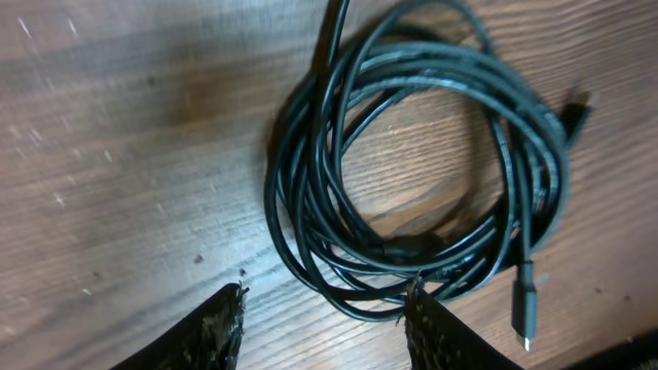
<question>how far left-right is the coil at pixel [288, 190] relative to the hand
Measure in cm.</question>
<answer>1.7 to the left</answer>
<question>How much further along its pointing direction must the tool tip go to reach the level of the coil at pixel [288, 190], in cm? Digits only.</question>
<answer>5.4</answer>
